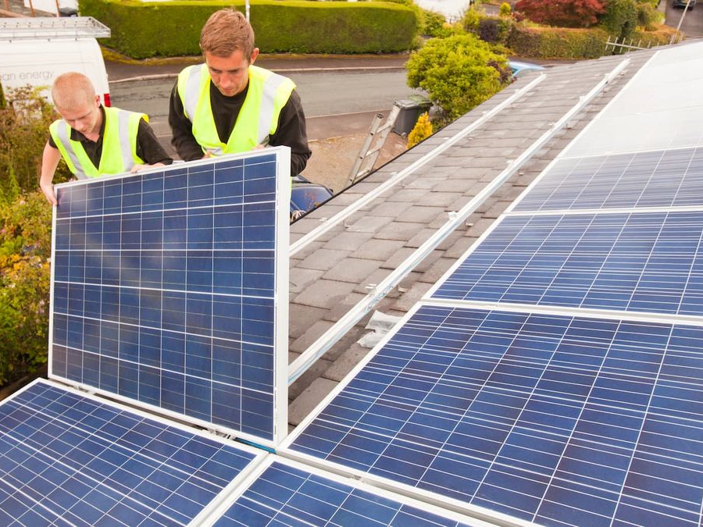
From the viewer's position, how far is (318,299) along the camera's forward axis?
4.68 metres

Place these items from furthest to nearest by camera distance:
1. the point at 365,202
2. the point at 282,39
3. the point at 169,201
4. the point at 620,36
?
the point at 620,36, the point at 282,39, the point at 365,202, the point at 169,201

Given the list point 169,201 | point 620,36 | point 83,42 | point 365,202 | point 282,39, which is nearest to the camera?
point 169,201

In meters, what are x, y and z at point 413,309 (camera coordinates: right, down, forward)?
(0.43, 0.32, 3.52)

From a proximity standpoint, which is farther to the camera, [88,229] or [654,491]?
[88,229]

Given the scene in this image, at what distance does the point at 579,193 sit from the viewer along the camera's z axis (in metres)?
5.07

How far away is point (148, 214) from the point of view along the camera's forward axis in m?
3.42

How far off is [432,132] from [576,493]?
18.1 metres

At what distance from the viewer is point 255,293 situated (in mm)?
2760

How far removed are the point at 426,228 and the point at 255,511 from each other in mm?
4140

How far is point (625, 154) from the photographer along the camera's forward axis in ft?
19.2

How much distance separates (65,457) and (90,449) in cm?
15

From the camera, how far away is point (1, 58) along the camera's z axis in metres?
12.1

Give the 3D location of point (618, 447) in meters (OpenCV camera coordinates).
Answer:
(1.09, 0.76, 2.13)

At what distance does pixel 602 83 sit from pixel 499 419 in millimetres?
10461

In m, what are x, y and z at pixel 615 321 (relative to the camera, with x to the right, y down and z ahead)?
(1.50, 0.33, 2.96)

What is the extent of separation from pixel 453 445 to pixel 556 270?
1884 mm

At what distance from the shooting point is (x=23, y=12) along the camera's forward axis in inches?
1165

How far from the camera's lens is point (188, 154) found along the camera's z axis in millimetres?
4435

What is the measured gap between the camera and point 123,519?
2.23 m

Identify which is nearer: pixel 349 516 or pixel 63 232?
pixel 349 516

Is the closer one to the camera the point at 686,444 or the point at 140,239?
the point at 686,444

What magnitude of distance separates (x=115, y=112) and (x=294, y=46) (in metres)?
32.3
